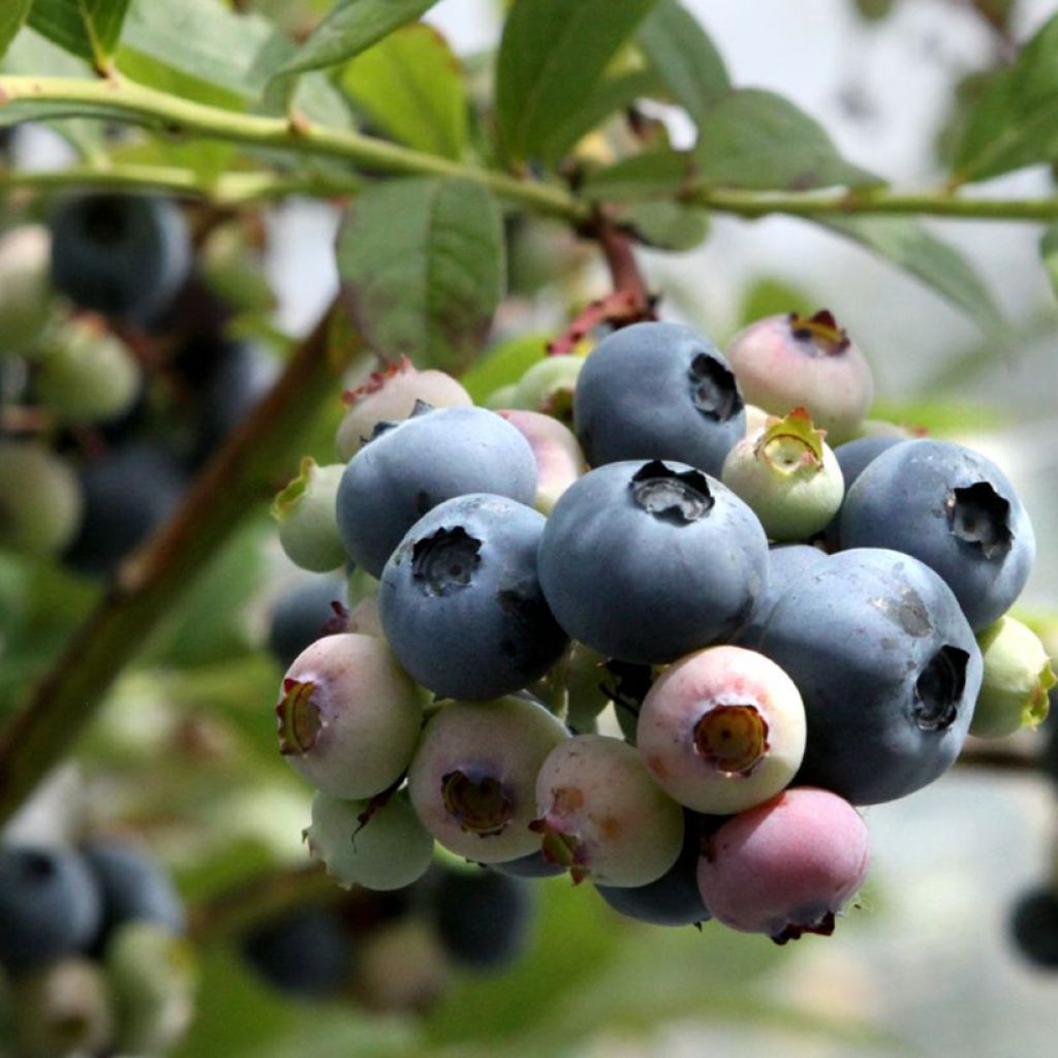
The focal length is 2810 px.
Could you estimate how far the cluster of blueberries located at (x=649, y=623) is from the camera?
Its depth is about 18.5 cm.
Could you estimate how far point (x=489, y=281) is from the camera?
Its depth is about 24.9 cm.
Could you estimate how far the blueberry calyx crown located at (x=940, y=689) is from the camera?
Its depth is about 18.8 cm.
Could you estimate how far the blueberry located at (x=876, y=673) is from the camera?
Its depth is about 18.4 cm.
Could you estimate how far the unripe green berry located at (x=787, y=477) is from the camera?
Its depth is about 19.7 cm.
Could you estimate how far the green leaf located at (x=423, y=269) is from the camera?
Its depth is about 25.1 cm.
